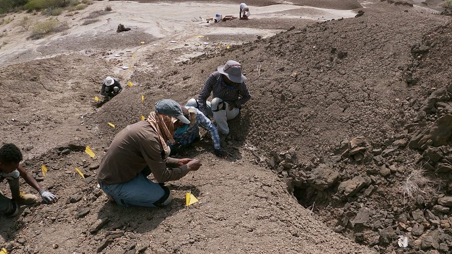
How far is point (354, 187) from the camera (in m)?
3.723
